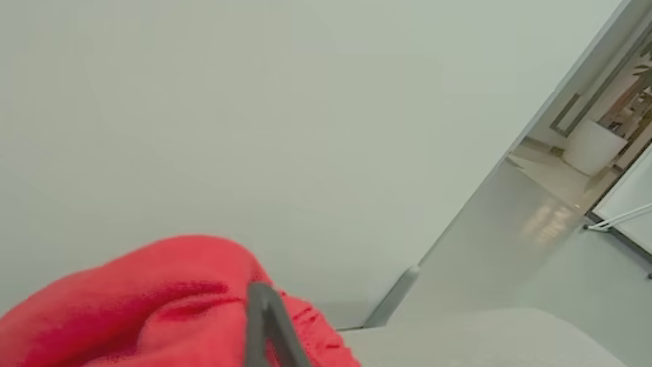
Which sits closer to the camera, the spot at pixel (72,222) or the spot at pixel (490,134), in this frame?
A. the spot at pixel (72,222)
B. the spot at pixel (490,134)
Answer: A
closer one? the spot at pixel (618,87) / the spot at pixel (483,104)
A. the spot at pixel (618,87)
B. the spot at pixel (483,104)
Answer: B
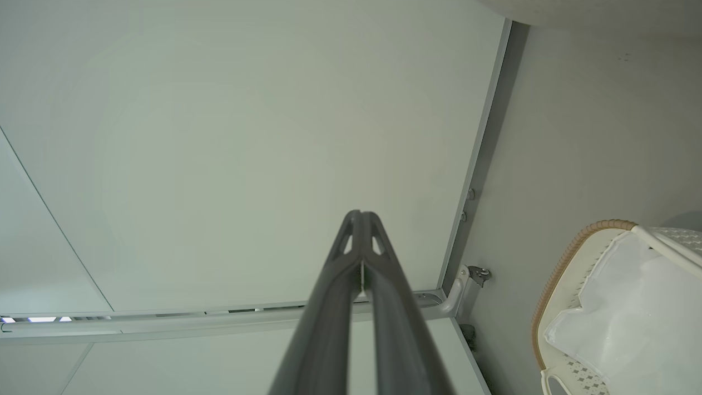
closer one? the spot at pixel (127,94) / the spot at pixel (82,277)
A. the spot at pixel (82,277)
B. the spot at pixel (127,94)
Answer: B
